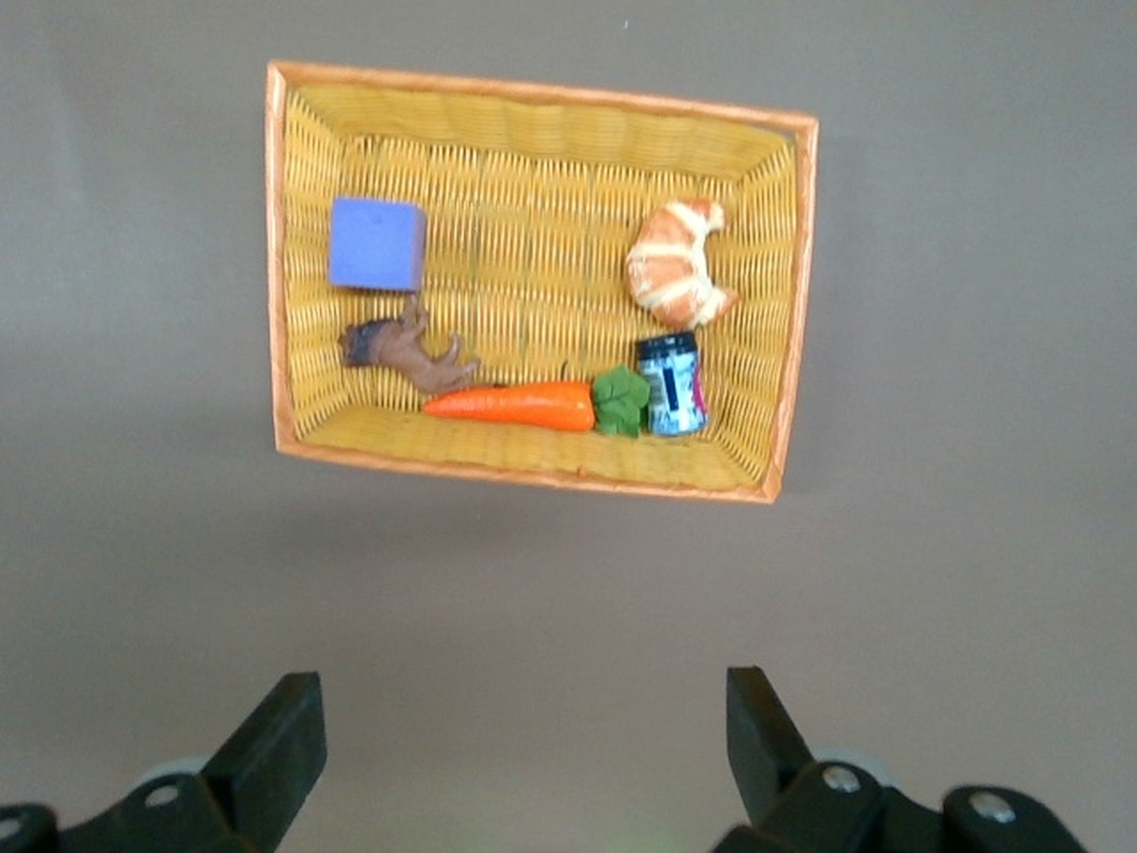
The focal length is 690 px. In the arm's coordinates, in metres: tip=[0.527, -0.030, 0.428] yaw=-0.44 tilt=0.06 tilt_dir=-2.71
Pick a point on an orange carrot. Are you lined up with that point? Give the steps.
Orange carrot: at (539, 404)
Where the gripper would land: (573, 424)
Offset right in the picture ~ -0.027 m
Offset up in the picture ~ 0.016 m
Picture right, in the arm's axes = (cos(yaw), sin(yaw)) = (cos(-0.44), sin(-0.44)) = (0.905, -0.426)
Picture up, in the arm's axes = (-sin(yaw), cos(yaw)) = (0.426, 0.905)
Move = offset right * picture right + offset up * picture up = -0.027 * (0.905, -0.426) + 0.016 * (0.426, 0.905) = (-0.018, 0.026) m
New position = tip + move = (0.527, -0.030) + (-0.018, 0.026) = (0.509, -0.004) m
Length of the move = sqrt((-0.018)**2 + 0.026**2) = 0.032 m
Lined up (within 0.02 m)? 0.032 >= 0.02, so no
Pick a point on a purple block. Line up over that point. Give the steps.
Purple block: at (377, 235)
Where the gripper would land: (573, 424)
Offset right in the picture ~ -0.139 m
Offset up in the picture ~ 0.145 m
Picture right, in the arm's axes = (cos(yaw), sin(yaw)) = (cos(-0.44), sin(-0.44)) = (0.905, -0.426)
Picture up, in the arm's axes = (-sin(yaw), cos(yaw)) = (0.426, 0.905)
Move = offset right * picture right + offset up * picture up = -0.139 * (0.905, -0.426) + 0.145 * (0.426, 0.905) = (-0.064, 0.190) m
New position = tip + move = (0.527, -0.030) + (-0.064, 0.190) = (0.463, 0.160) m
Length of the move = sqrt((-0.064)**2 + 0.190**2) = 0.200 m
Lined up already (within 0.02 m)? 0.200 >= 0.02, so no
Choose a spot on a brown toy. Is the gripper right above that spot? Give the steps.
Brown toy: at (381, 342)
Where the gripper would land: (573, 424)
Offset right in the picture ~ -0.151 m
Offset up in the picture ~ 0.067 m
Picture right, in the arm's axes = (cos(yaw), sin(yaw)) = (cos(-0.44), sin(-0.44)) = (0.905, -0.426)
Picture up, in the arm's axes = (-sin(yaw), cos(yaw)) = (0.426, 0.905)
Move = offset right * picture right + offset up * picture up = -0.151 * (0.905, -0.426) + 0.067 * (0.426, 0.905) = (-0.108, 0.125) m
New position = tip + move = (0.527, -0.030) + (-0.108, 0.125) = (0.419, 0.095) m
Length of the move = sqrt((-0.108)**2 + 0.125**2) = 0.165 m
Lined up (within 0.02 m)? 0.165 >= 0.02, so no
